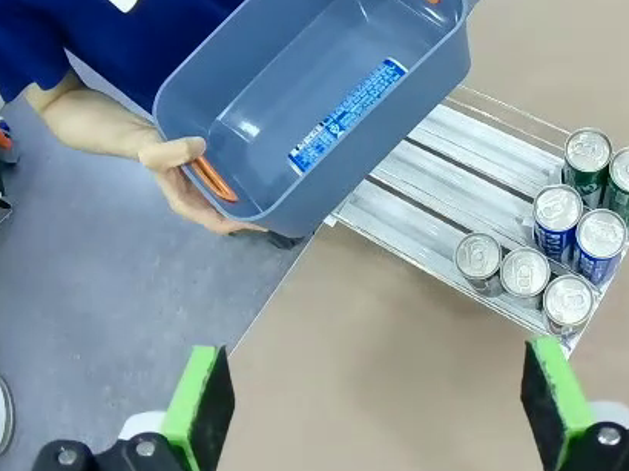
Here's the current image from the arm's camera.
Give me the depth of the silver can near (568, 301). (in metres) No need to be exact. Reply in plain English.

Approximately 0.52 m.

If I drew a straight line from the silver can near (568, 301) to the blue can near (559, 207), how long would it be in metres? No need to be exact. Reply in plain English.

About 0.10 m, straight-line.

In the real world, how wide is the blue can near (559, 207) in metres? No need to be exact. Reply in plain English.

The blue can near (559, 207): about 0.04 m.

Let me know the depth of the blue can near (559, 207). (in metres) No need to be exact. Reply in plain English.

0.54 m.

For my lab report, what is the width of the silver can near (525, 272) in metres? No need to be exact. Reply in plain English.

Close to 0.05 m.

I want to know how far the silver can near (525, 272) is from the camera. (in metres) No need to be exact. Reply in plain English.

Depth: 0.54 m.

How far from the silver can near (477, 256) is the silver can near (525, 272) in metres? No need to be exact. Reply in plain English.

Roughly 0.05 m in a straight line.

